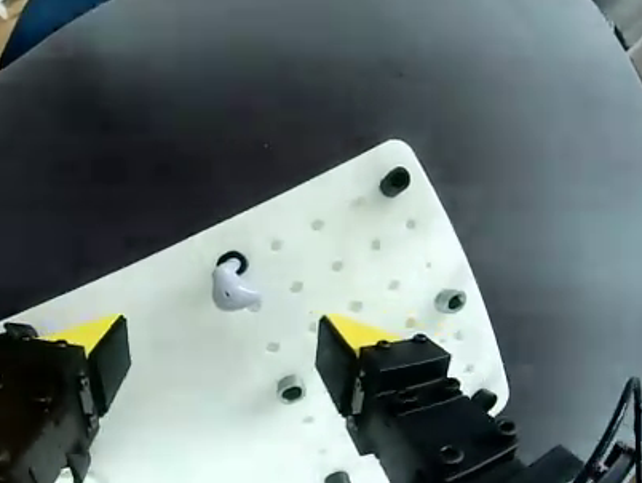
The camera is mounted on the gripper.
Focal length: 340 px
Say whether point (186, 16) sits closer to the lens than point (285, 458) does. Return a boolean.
false
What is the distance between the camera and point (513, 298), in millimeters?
165 mm
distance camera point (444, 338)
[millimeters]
152 mm
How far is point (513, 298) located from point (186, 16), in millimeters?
252 mm
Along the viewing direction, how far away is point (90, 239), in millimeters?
142 mm
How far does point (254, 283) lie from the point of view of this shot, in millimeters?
144 mm
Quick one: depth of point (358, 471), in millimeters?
141 mm
